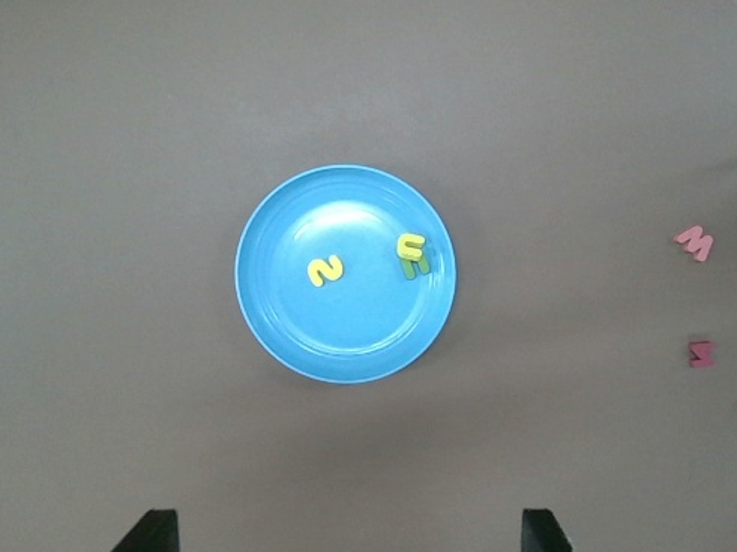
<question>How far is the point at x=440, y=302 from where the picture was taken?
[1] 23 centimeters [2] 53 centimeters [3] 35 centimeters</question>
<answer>2</answer>
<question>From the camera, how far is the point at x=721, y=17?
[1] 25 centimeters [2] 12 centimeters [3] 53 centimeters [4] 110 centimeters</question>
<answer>3</answer>
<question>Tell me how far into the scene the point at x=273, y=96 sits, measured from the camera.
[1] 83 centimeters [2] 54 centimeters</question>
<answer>2</answer>
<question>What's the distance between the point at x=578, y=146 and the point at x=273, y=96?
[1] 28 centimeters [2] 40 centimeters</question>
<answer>1</answer>
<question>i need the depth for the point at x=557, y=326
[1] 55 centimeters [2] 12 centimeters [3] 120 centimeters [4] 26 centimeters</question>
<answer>1</answer>
